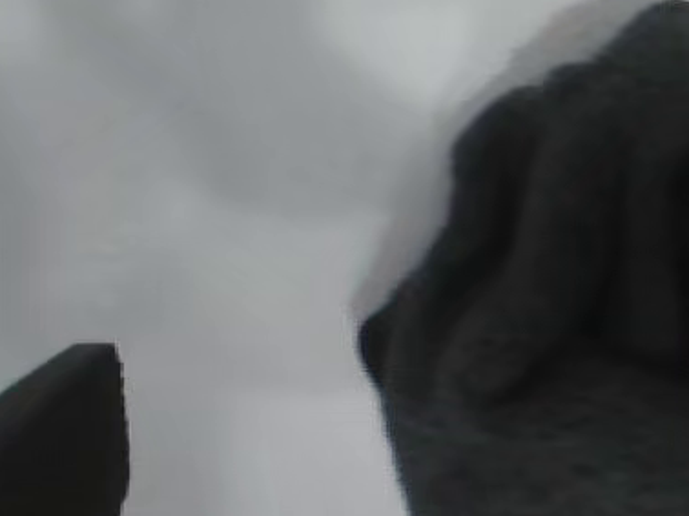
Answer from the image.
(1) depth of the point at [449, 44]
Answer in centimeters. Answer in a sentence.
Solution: As far as I can tell, the point at [449, 44] is 15.8cm from the camera.
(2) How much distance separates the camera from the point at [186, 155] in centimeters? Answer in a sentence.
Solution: The point at [186, 155] is at a depth of 17.6cm.
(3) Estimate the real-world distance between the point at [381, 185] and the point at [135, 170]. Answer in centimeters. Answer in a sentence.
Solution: Measured point to point, the point at [381, 185] and the point at [135, 170] are 4.7cm apart.
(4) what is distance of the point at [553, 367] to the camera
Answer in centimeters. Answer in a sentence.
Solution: From the viewpoint of this photo, the point at [553, 367] is 13.7cm away.
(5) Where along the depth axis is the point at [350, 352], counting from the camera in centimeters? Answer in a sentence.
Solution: The point at [350, 352] lies at roughly 17.7cm from the camera.
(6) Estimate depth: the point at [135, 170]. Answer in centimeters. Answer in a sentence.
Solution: The camera sees the point at [135, 170] at a depth of 18.0cm.
